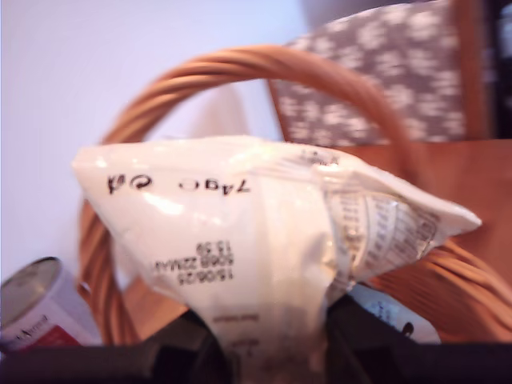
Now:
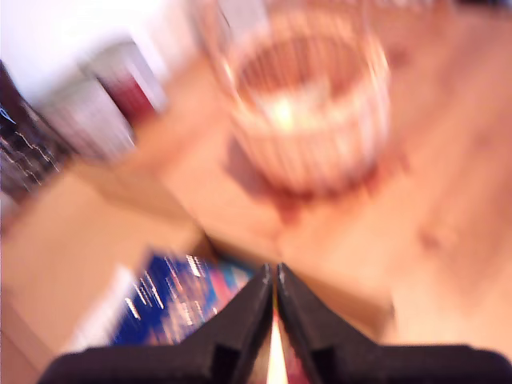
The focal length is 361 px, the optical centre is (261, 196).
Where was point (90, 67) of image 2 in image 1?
out of view
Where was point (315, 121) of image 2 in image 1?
out of view
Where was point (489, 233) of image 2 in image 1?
out of view
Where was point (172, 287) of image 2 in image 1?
out of view
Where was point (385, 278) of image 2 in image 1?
out of view
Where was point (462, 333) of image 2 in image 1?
out of view
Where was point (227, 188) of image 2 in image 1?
out of view
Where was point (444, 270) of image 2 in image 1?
out of view
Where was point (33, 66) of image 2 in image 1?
out of view
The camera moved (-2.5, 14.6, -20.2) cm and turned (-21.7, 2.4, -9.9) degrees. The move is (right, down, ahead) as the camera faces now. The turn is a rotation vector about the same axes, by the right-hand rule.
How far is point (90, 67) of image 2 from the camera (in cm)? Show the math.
Same point in image 1: out of view, so can't triangulate
Estimated depth ≈ 57.1 cm
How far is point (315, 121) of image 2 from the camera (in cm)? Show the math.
Same point in image 1: out of view, so can't triangulate
Estimated depth ≈ 34.8 cm
